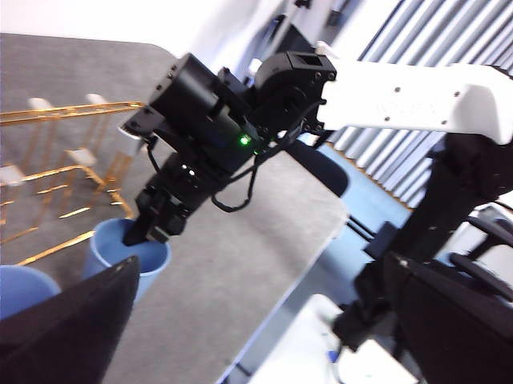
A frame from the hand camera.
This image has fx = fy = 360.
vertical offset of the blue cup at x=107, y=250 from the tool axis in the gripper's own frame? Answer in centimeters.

down 12.7 cm

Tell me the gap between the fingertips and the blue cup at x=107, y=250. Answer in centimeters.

about 31.7 cm

